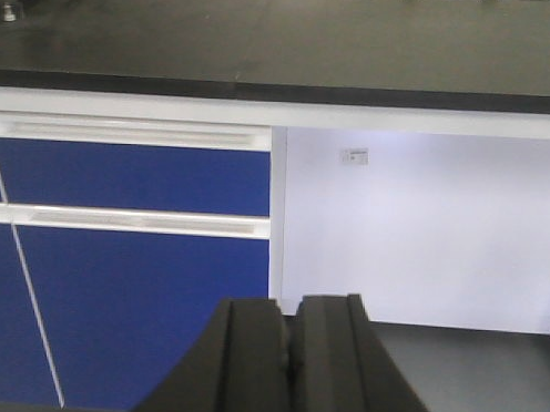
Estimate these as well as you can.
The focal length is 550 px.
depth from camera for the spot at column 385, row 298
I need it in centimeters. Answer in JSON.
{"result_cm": 128.3}
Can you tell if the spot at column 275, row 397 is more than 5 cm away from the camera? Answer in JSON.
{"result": true}
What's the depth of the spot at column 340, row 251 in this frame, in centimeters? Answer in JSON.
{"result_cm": 122.8}
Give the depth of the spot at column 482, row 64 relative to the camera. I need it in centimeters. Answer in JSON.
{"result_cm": 75.7}
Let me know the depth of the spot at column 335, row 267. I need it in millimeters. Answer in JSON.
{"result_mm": 1254}
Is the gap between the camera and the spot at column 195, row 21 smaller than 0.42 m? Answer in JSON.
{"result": false}
